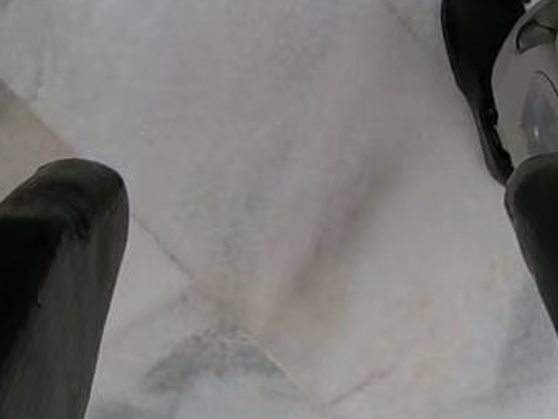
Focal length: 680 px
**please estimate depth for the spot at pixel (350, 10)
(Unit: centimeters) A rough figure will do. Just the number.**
58

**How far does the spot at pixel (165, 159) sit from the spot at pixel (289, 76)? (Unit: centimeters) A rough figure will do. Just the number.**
14

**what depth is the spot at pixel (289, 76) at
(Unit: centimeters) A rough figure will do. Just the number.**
60

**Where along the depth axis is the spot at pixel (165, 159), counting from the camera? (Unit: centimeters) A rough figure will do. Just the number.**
64

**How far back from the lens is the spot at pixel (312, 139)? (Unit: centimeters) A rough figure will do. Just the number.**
61

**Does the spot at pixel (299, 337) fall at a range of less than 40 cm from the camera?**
Nope

